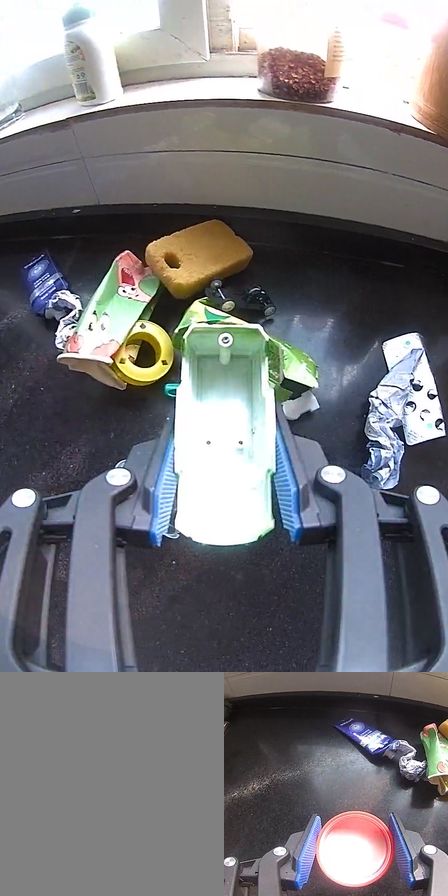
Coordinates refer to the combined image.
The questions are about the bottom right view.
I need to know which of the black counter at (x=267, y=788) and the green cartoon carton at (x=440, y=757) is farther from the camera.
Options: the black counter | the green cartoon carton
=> the black counter
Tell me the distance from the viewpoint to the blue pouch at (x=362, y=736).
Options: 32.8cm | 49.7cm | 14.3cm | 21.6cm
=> 32.8cm
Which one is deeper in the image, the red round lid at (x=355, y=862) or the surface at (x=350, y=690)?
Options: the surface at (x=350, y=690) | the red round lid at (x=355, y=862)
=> the surface at (x=350, y=690)
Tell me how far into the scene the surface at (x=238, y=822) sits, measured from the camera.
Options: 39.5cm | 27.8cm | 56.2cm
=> 27.8cm
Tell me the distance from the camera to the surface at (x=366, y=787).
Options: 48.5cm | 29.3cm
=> 29.3cm
